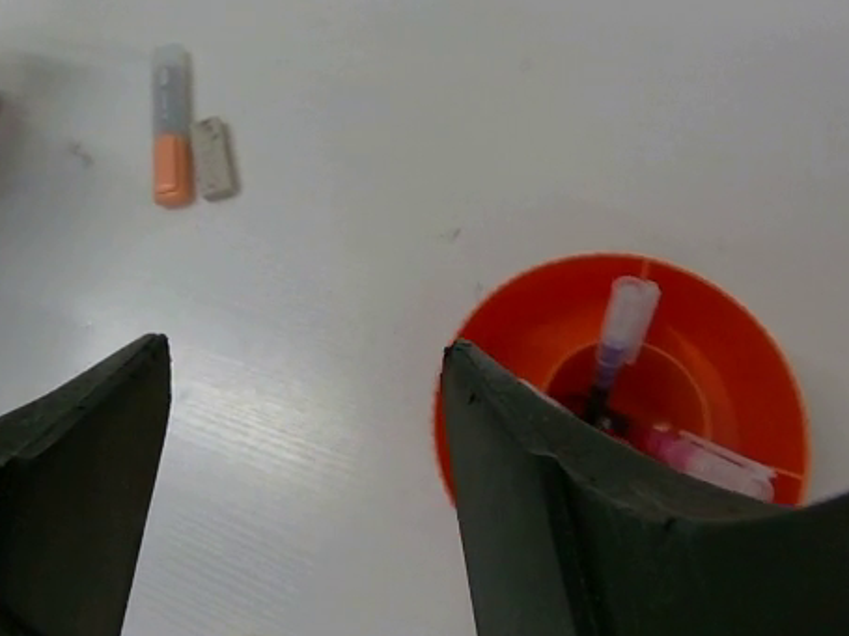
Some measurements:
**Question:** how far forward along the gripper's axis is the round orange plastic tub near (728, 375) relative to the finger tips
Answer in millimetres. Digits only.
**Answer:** 93

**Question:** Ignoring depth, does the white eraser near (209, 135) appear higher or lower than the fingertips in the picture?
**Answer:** higher

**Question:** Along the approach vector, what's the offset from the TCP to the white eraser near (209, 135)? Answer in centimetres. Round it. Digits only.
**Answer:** 29

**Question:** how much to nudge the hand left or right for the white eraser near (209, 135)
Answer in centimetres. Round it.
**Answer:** left by 8

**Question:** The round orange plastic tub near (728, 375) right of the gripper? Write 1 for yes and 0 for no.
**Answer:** 1

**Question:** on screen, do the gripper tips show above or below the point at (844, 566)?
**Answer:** above

